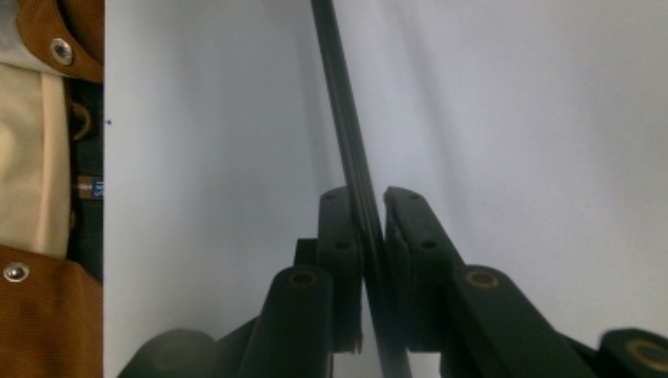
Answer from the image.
Query: I wonder if the spot at (364, 25) is further away from the camera than the spot at (9, 172).
(1) Yes
(2) No
Result: 2
Query: Can you tell how far the spot at (284, 72) is from the camera?
(1) 8.1 centimetres
(2) 14.9 centimetres
Result: 2
Query: Guess how far the spot at (642, 41) is from the lens.
(1) 7.6 centimetres
(2) 13.2 centimetres
Result: 2
